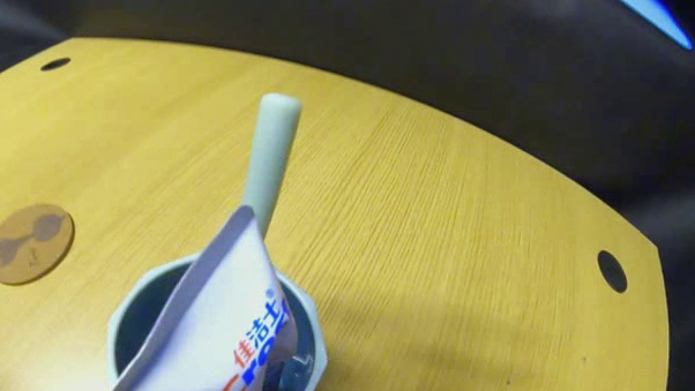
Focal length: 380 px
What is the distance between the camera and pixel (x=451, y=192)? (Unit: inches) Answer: 13.0 in.
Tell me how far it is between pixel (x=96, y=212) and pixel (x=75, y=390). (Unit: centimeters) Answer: 16.3 cm.
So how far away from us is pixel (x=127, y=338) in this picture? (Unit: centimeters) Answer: 10.6 cm.
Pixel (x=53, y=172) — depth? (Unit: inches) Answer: 10.8 in.
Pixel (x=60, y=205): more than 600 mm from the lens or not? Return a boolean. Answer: False
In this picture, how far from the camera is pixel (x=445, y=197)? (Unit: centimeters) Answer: 32.3 cm.
